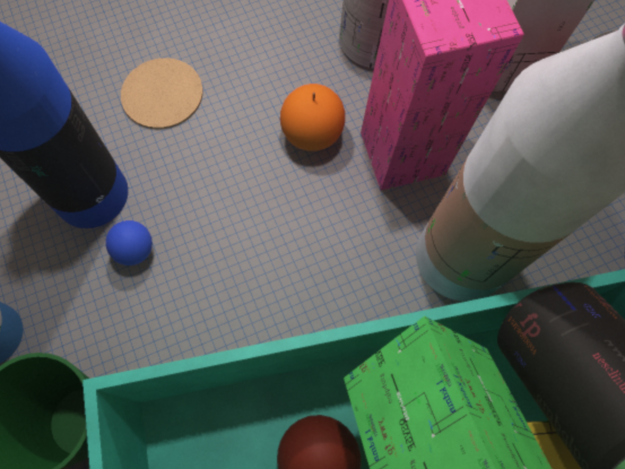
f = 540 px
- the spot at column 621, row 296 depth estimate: 16.2 inches
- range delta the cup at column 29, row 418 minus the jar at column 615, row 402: 4.6 inches
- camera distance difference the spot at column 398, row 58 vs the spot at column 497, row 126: 3.8 inches
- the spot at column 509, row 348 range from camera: 15.1 inches
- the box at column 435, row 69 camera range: 15.1 inches
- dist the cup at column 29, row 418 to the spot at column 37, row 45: 11.5 inches
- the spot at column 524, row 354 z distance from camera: 14.4 inches
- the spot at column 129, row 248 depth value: 18.9 inches
